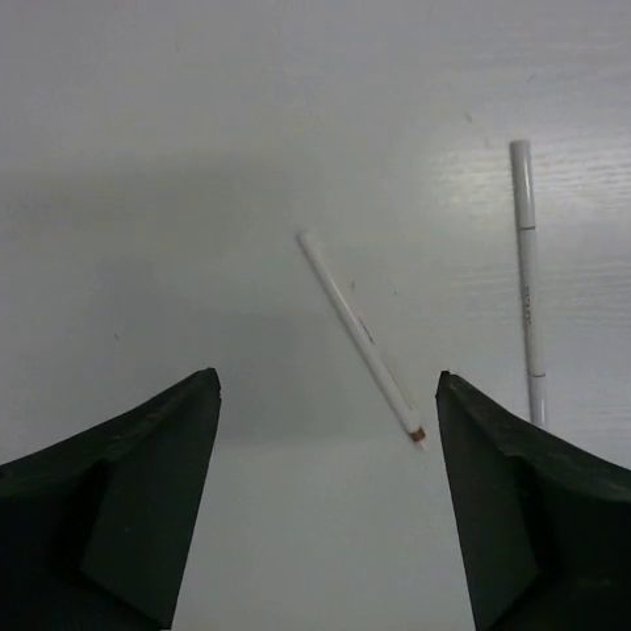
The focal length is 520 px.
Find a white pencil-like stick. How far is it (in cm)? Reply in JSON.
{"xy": [408, 417], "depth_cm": 26.0}
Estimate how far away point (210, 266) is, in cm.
24.7
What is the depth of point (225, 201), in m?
0.240
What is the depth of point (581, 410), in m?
0.261
